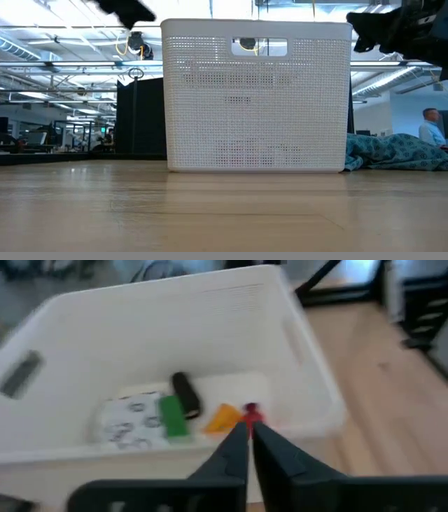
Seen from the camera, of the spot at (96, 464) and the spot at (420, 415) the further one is the spot at (420, 415).
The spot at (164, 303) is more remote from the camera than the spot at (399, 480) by 0.304 m.
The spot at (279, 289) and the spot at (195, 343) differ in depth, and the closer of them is the spot at (279, 289).
